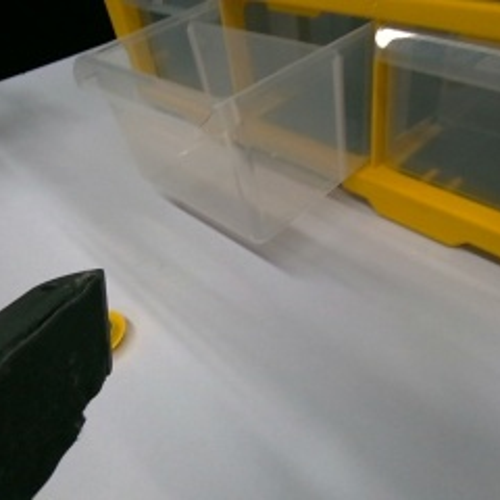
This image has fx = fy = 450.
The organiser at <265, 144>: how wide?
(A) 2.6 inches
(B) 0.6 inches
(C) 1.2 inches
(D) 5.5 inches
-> (D)
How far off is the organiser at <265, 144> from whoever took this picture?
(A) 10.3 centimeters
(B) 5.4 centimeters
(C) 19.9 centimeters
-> (C)
